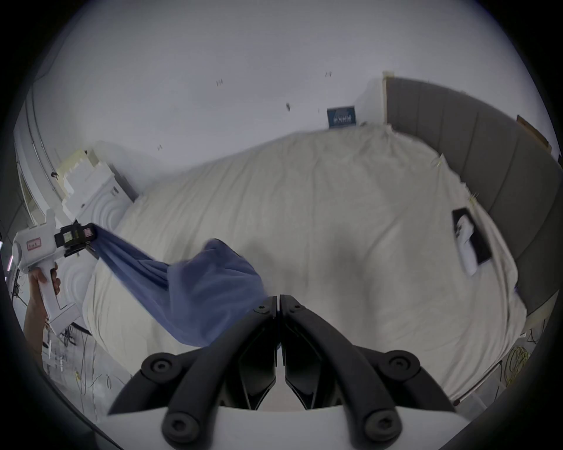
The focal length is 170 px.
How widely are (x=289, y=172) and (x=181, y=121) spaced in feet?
2.952

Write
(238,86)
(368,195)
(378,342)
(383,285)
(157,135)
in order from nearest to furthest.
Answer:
(378,342), (383,285), (368,195), (238,86), (157,135)

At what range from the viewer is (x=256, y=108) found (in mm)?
830

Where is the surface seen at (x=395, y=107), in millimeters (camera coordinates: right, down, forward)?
(587, -607, 585)

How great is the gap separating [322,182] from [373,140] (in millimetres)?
390

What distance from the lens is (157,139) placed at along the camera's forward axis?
3.001 ft

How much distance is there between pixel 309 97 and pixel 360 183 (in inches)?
27.35

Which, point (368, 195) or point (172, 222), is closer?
point (368, 195)

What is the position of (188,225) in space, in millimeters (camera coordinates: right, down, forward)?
(-347, 0, 557)

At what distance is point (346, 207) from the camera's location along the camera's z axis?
416 millimetres

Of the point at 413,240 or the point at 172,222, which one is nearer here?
the point at 413,240

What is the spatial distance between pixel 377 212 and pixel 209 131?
107.7cm

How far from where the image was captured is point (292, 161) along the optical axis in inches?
25.94

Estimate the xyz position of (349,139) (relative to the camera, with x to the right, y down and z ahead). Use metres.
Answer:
(0.324, -0.412, 0.686)

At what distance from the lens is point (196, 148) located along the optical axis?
1.000 meters

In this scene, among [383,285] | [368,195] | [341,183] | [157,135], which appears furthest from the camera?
[157,135]

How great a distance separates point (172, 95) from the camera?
0.701 metres

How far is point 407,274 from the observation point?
10.35 inches

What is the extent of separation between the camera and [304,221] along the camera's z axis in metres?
0.426

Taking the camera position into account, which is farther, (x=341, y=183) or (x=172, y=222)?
(x=172, y=222)

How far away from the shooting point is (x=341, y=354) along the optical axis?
4.8cm

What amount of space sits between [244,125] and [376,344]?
1.154 m

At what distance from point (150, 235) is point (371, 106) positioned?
139.4 cm
